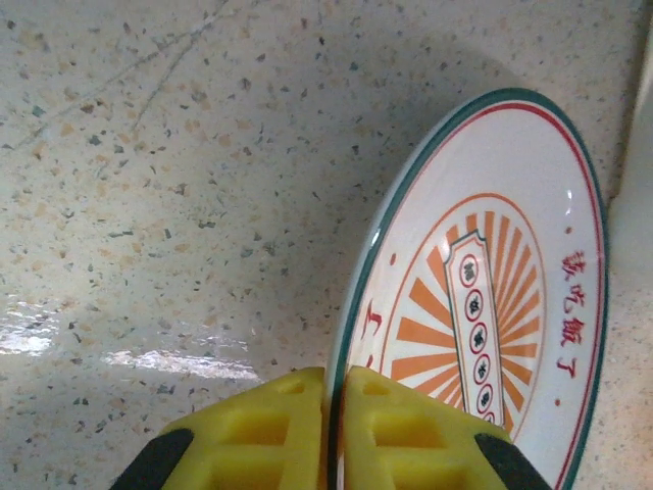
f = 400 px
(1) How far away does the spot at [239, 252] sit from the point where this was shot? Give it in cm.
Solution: around 12.7 centimeters
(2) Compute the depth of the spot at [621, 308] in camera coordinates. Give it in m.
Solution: around 0.206 meters
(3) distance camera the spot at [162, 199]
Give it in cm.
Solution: around 11.6 centimeters
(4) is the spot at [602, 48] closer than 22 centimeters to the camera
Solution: yes
